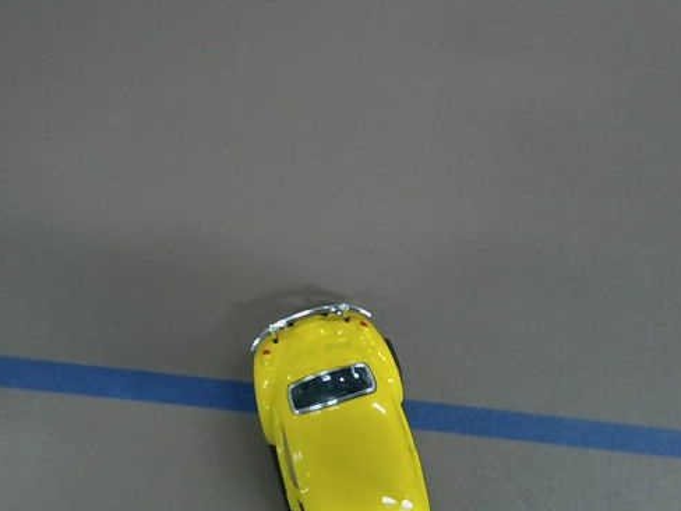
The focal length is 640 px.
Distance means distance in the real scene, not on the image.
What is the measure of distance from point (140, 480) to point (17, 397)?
50mm

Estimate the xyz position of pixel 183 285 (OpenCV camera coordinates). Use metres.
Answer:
(-0.055, 0.010, 0.223)

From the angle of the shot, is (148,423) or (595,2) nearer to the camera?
(148,423)

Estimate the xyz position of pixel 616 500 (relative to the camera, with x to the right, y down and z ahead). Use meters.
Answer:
(0.100, 0.089, 0.235)

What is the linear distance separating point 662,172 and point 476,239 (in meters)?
0.076

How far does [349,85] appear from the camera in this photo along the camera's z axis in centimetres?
23.3

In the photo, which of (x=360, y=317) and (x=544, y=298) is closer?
(x=360, y=317)

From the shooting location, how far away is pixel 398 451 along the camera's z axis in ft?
0.633

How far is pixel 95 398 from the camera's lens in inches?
8.58

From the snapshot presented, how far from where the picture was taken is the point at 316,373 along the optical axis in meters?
0.197

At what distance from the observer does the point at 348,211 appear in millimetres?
230

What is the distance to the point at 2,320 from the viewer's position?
0.709ft

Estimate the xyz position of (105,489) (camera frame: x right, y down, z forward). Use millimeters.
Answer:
(-79, 79, 217)

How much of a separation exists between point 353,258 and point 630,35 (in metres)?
0.136

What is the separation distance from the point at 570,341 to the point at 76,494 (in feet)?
0.593

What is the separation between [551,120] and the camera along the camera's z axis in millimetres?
240

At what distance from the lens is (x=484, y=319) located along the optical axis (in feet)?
0.766

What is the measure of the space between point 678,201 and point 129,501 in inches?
8.88

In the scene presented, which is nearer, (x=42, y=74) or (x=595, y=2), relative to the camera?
(x=42, y=74)

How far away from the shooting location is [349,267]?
0.753 feet

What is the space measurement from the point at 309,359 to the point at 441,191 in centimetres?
8.0
